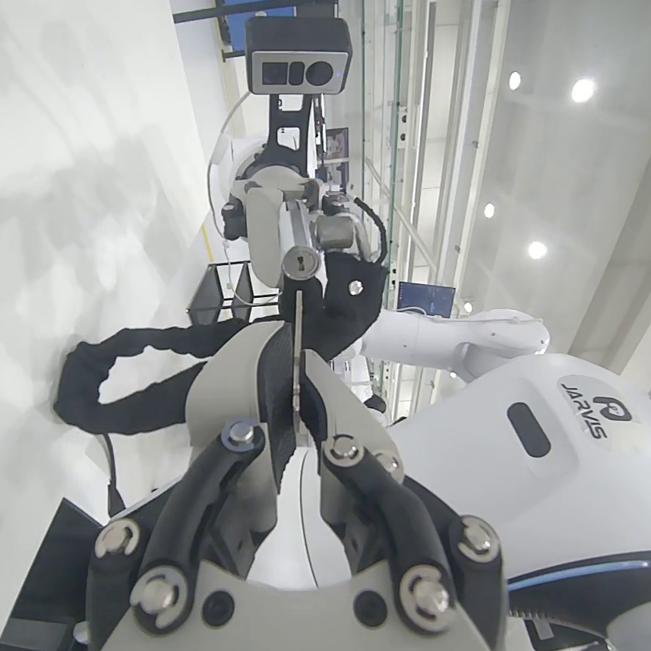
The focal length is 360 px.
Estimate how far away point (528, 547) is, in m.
0.32
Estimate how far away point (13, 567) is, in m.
0.20
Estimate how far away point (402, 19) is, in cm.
401.0
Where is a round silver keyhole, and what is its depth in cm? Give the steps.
Pixel: (298, 261)
Edges: (283, 257), (318, 269)
Size in pixels = sqrt((318 - 283)**2 + (269 - 257)**2) = 37 px
Physical size ~ 1.7 cm
Distance from the camera = focal length * physical size / size in pixels = 360 * 1.7 / 37 = 16.5 cm
